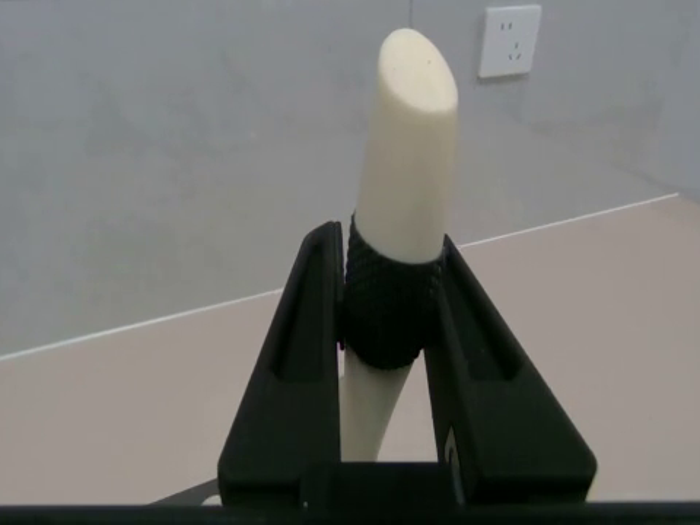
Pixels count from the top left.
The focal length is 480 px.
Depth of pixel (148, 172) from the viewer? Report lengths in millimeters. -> It's 459 mm away.
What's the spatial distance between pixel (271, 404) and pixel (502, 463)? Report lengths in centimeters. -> Around 3.4 cm, point to point.
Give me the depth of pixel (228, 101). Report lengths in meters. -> 0.454 m from the camera.
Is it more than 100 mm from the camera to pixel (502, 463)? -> nope
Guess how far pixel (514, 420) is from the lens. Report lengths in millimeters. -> About 70 mm from the camera.
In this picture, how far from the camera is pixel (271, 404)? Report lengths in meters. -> Roughly 0.072 m.
